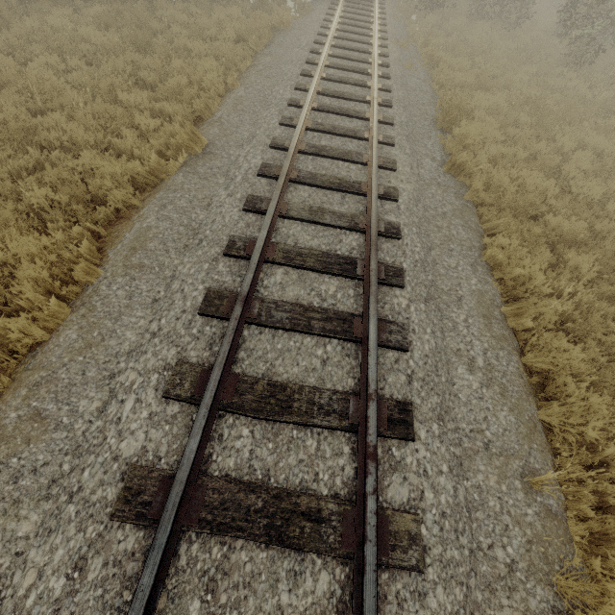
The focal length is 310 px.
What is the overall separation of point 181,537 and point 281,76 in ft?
33.2

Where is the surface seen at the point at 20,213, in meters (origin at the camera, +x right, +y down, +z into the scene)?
(-4.54, -1.48, 4.87)

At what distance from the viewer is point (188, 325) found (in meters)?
3.51

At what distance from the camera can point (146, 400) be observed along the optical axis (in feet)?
9.77

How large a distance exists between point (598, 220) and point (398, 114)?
5004mm

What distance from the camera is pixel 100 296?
149 inches

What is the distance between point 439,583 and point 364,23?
55.1 ft

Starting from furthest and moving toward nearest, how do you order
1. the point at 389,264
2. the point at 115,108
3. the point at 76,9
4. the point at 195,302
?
1. the point at 76,9
2. the point at 115,108
3. the point at 389,264
4. the point at 195,302

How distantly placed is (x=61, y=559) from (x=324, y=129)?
7.40m

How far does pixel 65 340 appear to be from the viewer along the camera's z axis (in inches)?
134

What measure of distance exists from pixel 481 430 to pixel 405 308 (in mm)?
1603

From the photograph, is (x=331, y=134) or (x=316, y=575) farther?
(x=331, y=134)

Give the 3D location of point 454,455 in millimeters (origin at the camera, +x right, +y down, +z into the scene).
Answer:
(1475, 1485, 3096)

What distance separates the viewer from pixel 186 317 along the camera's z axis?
355cm

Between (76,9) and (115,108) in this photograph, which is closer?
(115,108)

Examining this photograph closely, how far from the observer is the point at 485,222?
6.14m

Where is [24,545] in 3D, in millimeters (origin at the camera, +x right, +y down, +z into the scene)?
(-2198, 1847, 2389)

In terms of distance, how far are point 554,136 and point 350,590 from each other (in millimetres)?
12254

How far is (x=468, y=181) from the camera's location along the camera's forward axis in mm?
6508

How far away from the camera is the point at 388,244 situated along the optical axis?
4703mm

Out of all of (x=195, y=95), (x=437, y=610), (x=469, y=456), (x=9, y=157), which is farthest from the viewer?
(x=195, y=95)

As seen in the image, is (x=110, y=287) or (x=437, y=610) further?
(x=110, y=287)

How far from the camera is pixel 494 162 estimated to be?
7.69m
